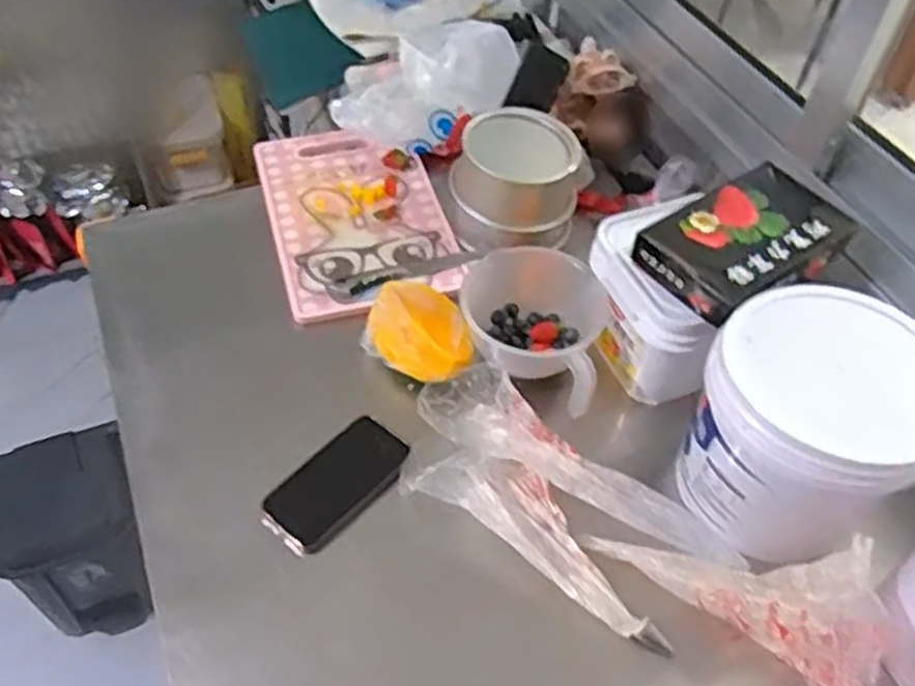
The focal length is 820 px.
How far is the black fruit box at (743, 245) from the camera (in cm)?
81.9
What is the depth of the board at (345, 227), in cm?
108.8
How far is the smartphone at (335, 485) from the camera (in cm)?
84.3
